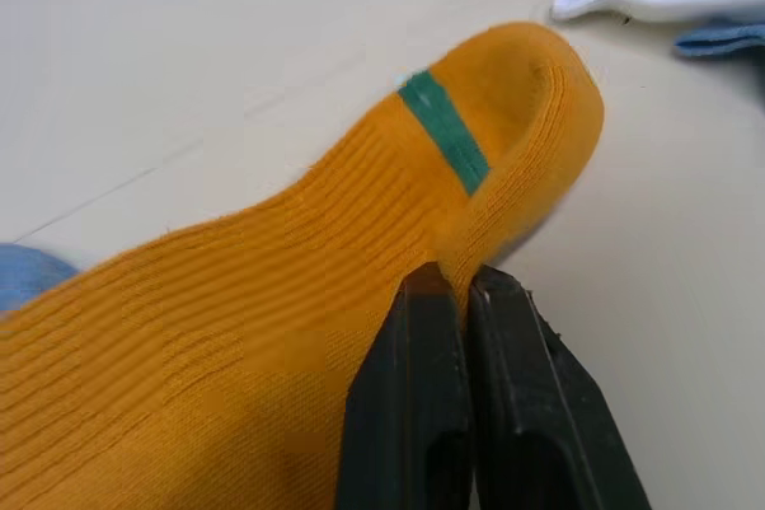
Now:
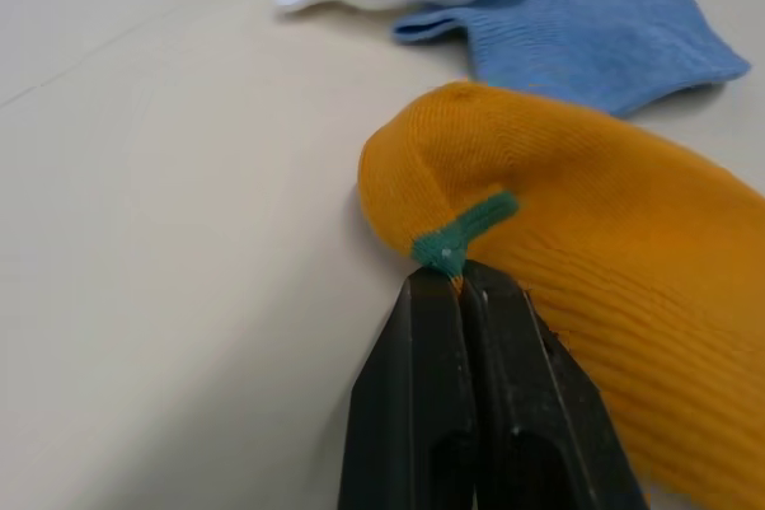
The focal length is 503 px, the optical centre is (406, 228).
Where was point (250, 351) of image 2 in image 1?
hidden
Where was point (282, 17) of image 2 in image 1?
[551, 23]
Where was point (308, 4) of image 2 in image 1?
[583, 12]
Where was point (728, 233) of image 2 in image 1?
out of view
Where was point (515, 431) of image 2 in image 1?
on the gripper
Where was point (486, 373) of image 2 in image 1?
on the gripper
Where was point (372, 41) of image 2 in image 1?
[647, 53]
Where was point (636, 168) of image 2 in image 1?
out of view
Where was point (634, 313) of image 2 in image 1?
out of view
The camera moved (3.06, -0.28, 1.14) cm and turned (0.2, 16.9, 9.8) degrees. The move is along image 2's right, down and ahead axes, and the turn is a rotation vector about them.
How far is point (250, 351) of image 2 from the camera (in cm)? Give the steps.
In image 1: hidden, so can't triangulate
Estimated depth ≈ 10.0 cm
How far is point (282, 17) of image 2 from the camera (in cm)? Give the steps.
In image 1: (551, 23)
Lens distortion: small
Without the rotation = (551, 23) rotated by (-0.2, -16.9, -9.8) degrees = (364, 23)
Disparity in x = 364 - 282 = 82 px
Pixels from centre = 364 - 406 = -42 px
Depth = (focal length * move right - pixels from centre * move ahead) / disparity = (503 * 3.06 - (-42) * 1.14) / 82 = (1539.18 - (-47.88)) / 82 = 1587.06 / 82 = 19.4 cm
